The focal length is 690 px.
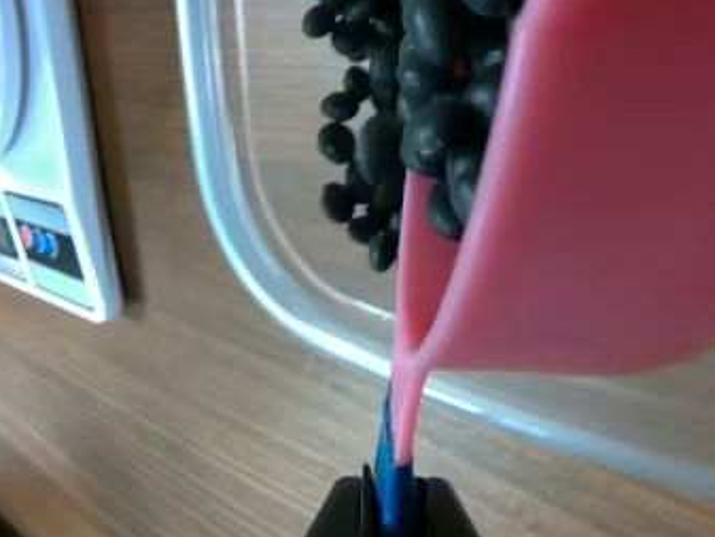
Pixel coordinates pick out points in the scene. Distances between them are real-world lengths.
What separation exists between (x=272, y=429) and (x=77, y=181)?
5.55 inches

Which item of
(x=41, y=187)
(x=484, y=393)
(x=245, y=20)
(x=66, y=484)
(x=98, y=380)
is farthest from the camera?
(x=66, y=484)

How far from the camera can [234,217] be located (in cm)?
27.4

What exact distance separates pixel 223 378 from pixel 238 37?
0.147 meters

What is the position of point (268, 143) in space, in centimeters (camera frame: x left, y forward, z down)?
(3.1, 24.8, -4.5)

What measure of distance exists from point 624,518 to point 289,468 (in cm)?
14.8

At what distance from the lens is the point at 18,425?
51.5cm

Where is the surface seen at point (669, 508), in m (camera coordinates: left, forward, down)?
(-0.084, 0.180, 0.065)

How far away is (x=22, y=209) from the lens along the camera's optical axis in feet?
1.159

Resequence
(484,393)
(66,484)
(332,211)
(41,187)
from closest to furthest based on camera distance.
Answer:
(332,211) → (484,393) → (41,187) → (66,484)

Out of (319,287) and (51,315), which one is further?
(51,315)

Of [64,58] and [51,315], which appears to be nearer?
[64,58]

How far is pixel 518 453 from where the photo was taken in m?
0.210

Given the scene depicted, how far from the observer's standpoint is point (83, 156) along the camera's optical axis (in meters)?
0.314

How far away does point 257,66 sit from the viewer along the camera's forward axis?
0.794 ft

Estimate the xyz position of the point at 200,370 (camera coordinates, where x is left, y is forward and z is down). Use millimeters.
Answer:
(72, 322, 47)

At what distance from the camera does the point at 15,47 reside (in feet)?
0.957

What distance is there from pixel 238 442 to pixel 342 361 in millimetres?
91

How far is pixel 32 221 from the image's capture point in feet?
1.151

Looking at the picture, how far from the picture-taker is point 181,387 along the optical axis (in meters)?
0.338

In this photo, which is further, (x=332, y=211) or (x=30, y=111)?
(x=30, y=111)

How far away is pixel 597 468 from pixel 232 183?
0.543ft
